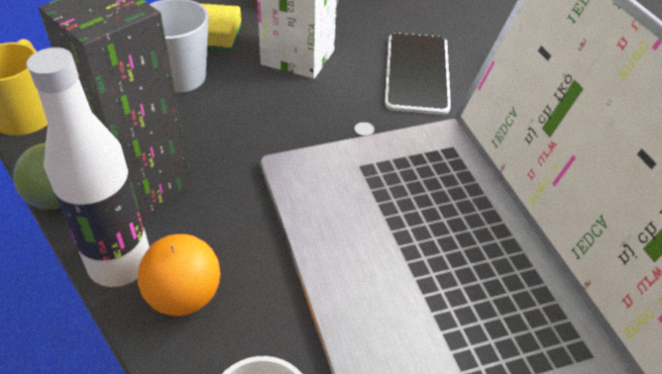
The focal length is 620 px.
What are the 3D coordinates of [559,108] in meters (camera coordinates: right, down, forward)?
(0.212, -0.073, 0.584)

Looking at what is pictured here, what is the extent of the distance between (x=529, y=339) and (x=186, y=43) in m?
0.476

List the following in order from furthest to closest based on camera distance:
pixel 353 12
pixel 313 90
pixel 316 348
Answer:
1. pixel 353 12
2. pixel 313 90
3. pixel 316 348

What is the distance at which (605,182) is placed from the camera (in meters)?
0.540

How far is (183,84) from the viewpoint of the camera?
2.471 ft

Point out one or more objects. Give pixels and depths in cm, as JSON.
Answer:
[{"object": "phone", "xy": [417, 74], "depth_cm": 79.0}, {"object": "box", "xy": [126, 82], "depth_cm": 51.5}, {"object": "laptop", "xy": [526, 220], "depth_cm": 62.5}]

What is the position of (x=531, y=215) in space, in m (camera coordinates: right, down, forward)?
(0.197, 0.028, 0.619)

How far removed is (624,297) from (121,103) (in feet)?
1.481

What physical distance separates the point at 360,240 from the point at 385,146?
0.448 ft

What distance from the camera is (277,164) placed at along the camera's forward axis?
665 millimetres

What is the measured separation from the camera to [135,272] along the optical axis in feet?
1.856

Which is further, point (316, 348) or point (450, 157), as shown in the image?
point (450, 157)

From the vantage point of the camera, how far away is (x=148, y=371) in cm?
51.2

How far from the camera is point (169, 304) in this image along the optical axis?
511mm

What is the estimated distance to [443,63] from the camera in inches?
31.80

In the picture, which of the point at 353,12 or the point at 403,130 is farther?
the point at 353,12

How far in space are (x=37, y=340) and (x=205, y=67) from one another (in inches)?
42.83

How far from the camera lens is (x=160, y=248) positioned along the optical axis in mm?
519
